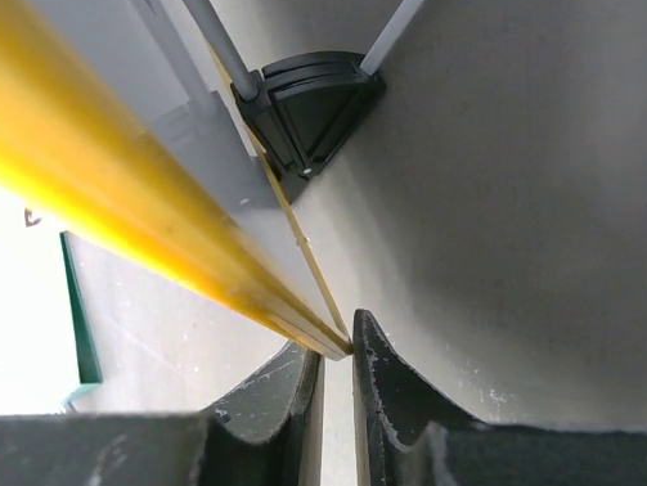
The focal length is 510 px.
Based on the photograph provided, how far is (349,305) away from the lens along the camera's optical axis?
0.177m

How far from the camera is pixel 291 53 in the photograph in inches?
7.20

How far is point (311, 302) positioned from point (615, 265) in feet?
0.211

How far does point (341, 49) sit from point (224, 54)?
4.2 centimetres

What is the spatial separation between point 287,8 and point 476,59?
0.086 m

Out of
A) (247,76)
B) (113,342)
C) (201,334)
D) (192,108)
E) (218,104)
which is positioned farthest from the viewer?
(113,342)

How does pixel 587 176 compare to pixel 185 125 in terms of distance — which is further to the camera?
pixel 587 176

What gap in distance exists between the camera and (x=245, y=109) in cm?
14.6

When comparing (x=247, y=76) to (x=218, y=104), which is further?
(x=247, y=76)

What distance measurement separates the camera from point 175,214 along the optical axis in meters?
0.062

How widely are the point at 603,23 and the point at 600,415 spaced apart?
84mm

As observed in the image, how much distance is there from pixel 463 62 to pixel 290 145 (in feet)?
0.202

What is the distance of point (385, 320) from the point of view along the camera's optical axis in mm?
163

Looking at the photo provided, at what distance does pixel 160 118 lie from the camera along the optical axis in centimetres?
6.8

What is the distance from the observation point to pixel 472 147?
126 mm

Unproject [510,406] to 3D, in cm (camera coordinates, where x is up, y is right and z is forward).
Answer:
(-4.3, 4.9, 12.9)

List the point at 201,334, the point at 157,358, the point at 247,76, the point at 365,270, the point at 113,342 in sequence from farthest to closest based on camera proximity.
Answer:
the point at 113,342, the point at 157,358, the point at 201,334, the point at 365,270, the point at 247,76

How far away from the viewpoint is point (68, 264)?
0.558m

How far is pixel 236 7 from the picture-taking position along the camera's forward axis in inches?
8.22

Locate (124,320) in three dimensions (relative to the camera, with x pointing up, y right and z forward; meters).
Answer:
(-0.065, -0.165, 0.426)

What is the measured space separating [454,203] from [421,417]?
71 mm

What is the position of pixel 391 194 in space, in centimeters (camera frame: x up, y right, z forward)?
(1.5, 2.1, 15.3)

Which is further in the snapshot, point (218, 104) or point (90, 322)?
point (90, 322)
